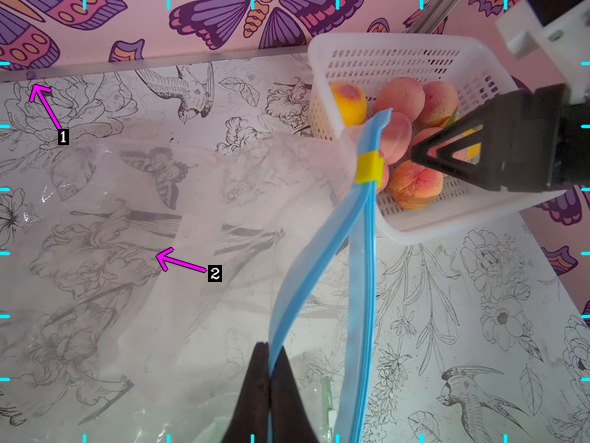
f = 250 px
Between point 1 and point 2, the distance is two hundred fifty-three millimetres.
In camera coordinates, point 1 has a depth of two hundred seventy-two millimetres.
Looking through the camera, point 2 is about two hundred seventy-two millimetres away.
